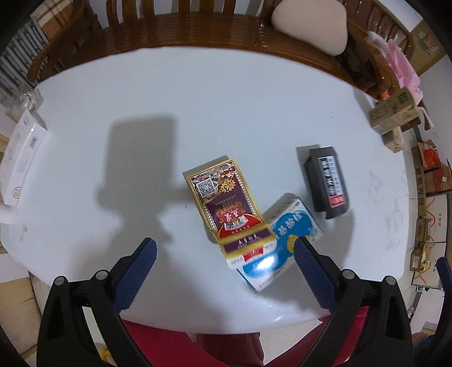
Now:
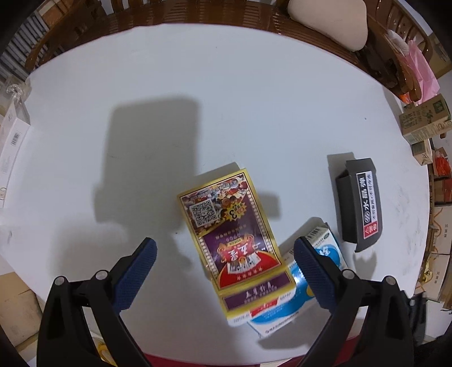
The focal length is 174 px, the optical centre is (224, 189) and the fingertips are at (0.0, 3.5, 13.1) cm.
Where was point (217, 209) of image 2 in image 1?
[215, 185]
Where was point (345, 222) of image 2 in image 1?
[315, 196]
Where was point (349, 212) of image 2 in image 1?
[316, 188]
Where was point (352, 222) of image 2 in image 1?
[320, 195]
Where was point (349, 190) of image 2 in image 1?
[313, 171]
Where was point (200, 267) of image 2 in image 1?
[203, 229]
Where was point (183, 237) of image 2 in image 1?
[190, 208]
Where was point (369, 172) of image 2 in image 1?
[330, 156]
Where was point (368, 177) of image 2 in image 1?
[329, 160]
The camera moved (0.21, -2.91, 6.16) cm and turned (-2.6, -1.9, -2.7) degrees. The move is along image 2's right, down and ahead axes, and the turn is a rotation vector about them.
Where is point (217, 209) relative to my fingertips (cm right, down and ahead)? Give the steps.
In image 1: (215, 185)
Lens distortion: small
With the camera's turn undone = (215, 185) rotated by (2.6, 1.9, 2.7) degrees = (221, 177)
Disparity in y = 177 − 209 = -32 px
Pixels from centre = 177 − 189 = -12 px
Depth = (focal length × move down − pixels from centre × move ahead) / disparity = (174 × (-2.91) − (-12) × 6.16) / (-32) = (-506.34 − (-73.92)) / (-32) = -432.42 / (-32) = 13.5 cm
Right of the camera = (x − centre x) × depth / focal length = (217 − 224) × 13.5 / 174 = -0.5 cm
Down from the camera = (y − centre y) × depth / focal length = (209 − 189) × 13.5 / 174 = 1.6 cm
From the fingertips = (right, down, depth) − fingertips = (-0.5, 1.6, 13.5) − (0.0, 3.5, 13.1) = (-0.5, -1.9, 0.4) cm
Would closing now pinch that exact spot? maybe
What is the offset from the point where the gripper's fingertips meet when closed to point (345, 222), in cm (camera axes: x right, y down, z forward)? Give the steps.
In image 1: (315, 196)
Lens distortion: too large to triangulate
Depth by eye ≈ 14.9 cm
Right of the camera ≈ 12.9 cm
Down from the camera ≈ 3.5 cm
From the fingertips = (right, down, depth) − fingertips = (12.9, 3.5, 14.9) − (0.0, 3.5, 13.1) = (12.9, 0.0, 1.8) cm
Would closing now pinch that exact spot? no
